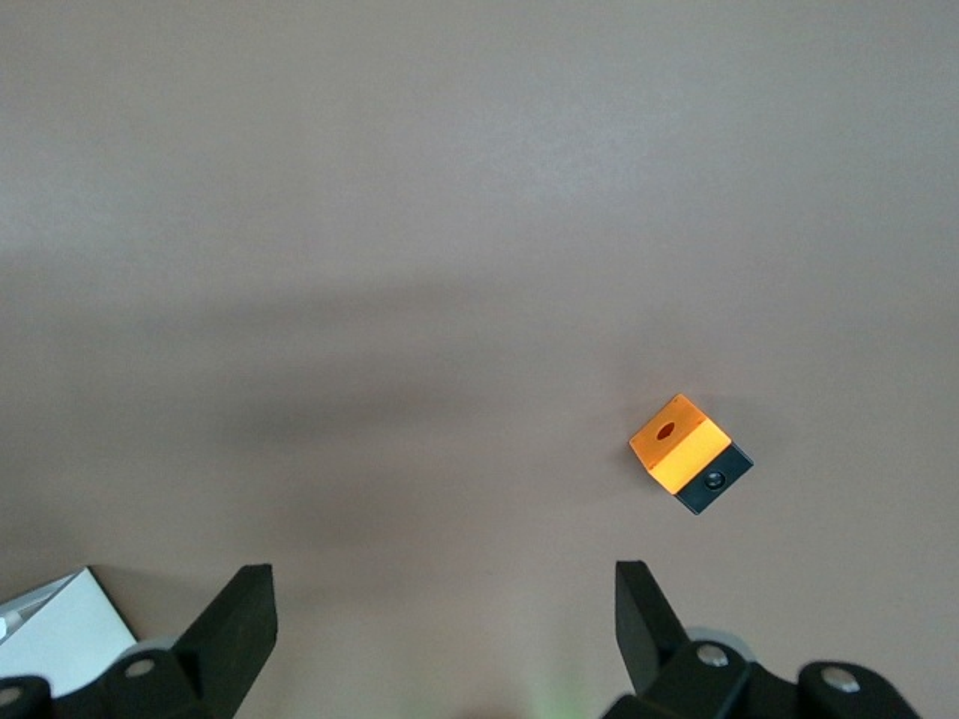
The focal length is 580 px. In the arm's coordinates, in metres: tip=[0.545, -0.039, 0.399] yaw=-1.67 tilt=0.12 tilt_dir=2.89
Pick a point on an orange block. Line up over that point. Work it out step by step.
Orange block: pixel (685, 448)
Going straight down, the gripper lands at: (475, 326)
Gap right in the image: about 0.185 m
Gap up in the image: about -0.097 m
Image right, in the arm's axes = (cos(yaw), sin(yaw)) = (cos(-1.67), sin(-1.67)) = (-0.099, -0.995)
Image up, in the arm's axes = (-sin(yaw), cos(yaw)) = (0.995, -0.099)
Move = gap right * image right + gap up * image up = 0.185 * (-0.099, -0.995) + (-0.097) * (0.995, -0.099) = (-0.115, -0.174) m
Target = tip + move = (0.545, -0.039) + (-0.115, -0.174) = (0.430, -0.213) m
Length of the move = sqrt((-0.115)^2 + (-0.174)^2) = 0.209 m
Lined up already (within 0.02 m)? 0.209 >= 0.02, so no
